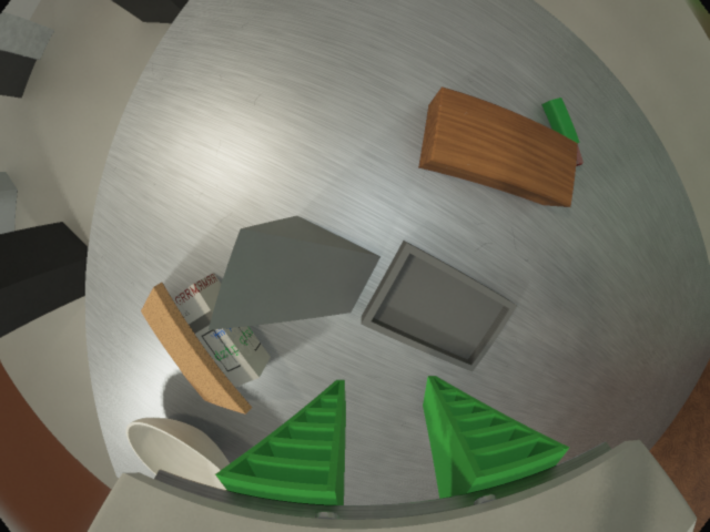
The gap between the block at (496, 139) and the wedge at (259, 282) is 58 mm.
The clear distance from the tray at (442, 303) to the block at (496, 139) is 45 mm.
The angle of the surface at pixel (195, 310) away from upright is 90 deg.
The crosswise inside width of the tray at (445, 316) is 47 mm.
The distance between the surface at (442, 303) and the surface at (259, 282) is 116 mm.
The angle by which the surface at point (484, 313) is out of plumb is 90 deg.
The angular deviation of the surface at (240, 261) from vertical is 35 deg.
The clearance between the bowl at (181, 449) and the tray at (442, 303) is 175 mm.
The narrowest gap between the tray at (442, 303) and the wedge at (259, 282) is 7 mm.
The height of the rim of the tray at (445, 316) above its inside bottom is 8 mm.
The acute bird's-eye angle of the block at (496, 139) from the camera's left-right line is 10 deg.
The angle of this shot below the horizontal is 77 deg.
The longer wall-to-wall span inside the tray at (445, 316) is 81 mm.
